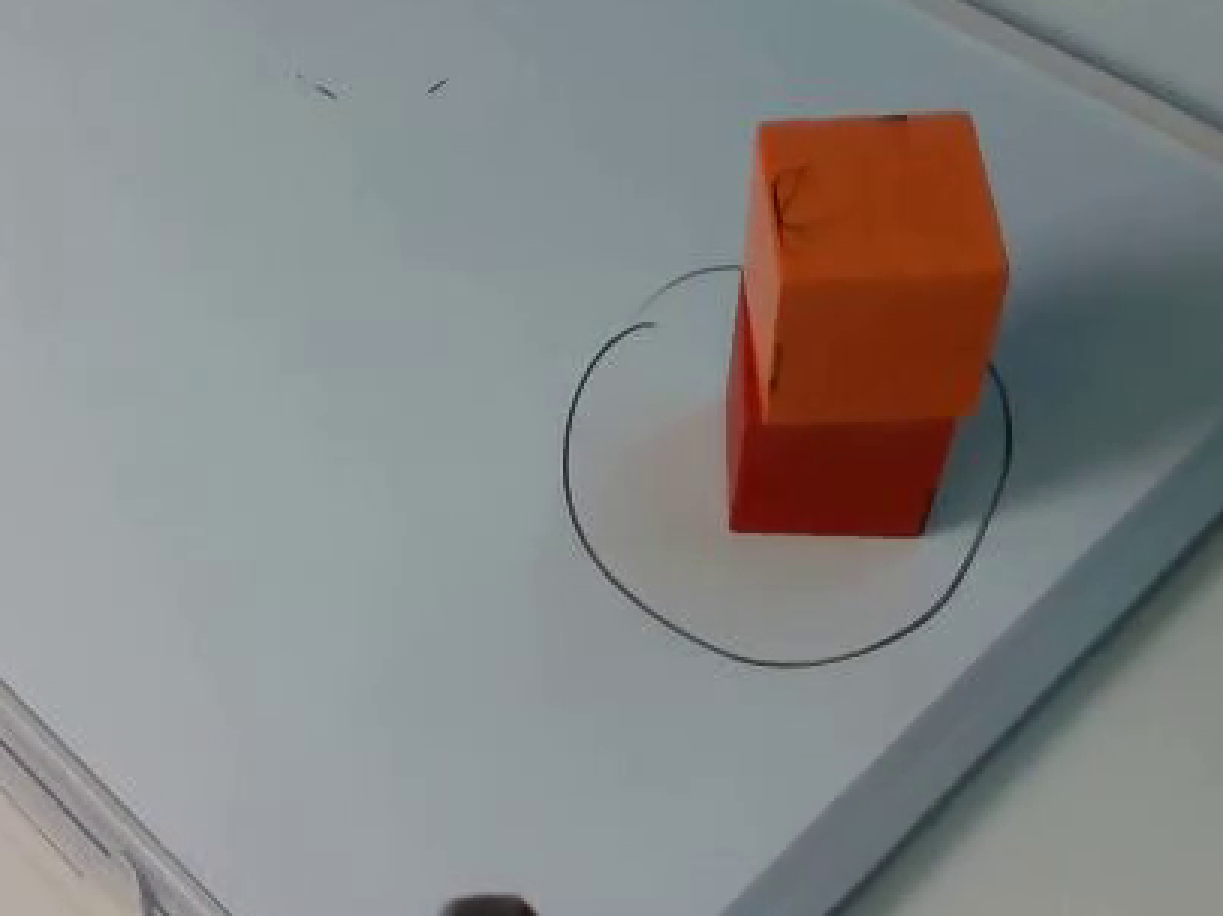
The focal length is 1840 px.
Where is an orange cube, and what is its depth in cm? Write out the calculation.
Pixel: (875, 254)
Endpoints: (870, 117), (879, 418)
Apparent size = sqrt((879 - 870)**2 + (418 - 117)**2) = 301 px
True size ~ 7.0 cm
Distance from the camera = focal length * true size / apparent size = 1840 * 7.0 / 301 = 42.8 cm
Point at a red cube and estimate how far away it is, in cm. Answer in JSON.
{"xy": [838, 471], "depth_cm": 45.9}
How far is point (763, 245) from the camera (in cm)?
42.4
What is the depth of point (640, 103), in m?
0.591
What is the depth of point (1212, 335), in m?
0.518
